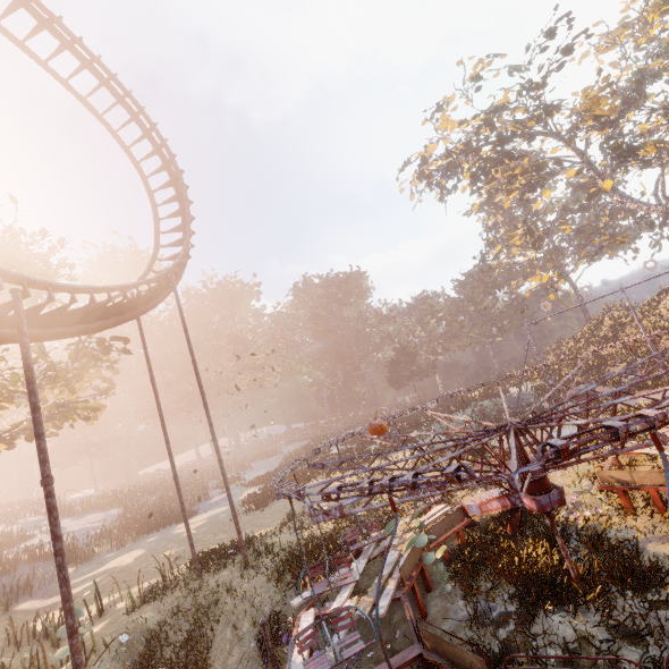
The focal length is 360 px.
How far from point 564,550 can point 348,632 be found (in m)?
5.62

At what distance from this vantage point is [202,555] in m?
15.6

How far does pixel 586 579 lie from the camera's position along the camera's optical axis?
24.5 feet

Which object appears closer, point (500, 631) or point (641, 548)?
point (500, 631)

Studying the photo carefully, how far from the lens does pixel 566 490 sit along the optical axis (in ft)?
38.5

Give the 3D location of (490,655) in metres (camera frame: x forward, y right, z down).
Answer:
(6.31, 2.66, 5.46)

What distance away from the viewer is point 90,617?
13567 millimetres

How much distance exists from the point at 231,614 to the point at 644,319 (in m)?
36.4

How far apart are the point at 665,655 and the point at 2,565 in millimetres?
33736

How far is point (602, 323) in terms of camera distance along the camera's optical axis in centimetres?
3608

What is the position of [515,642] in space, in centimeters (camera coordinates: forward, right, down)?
(682, 334, 565)

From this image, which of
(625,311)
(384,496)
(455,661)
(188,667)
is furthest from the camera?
(625,311)

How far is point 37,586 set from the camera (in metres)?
19.8

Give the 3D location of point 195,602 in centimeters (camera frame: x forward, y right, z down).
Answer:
(1206, -450, 868)

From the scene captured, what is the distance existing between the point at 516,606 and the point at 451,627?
4.81ft

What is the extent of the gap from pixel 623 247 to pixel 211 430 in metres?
59.1

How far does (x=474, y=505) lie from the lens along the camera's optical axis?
1135cm

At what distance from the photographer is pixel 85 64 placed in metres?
15.9

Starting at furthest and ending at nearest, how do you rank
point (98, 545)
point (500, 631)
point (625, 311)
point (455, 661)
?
1. point (625, 311)
2. point (98, 545)
3. point (500, 631)
4. point (455, 661)

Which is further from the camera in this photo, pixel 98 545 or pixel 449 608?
pixel 98 545

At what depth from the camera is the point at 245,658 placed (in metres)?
9.39

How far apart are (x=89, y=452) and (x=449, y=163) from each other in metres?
59.6
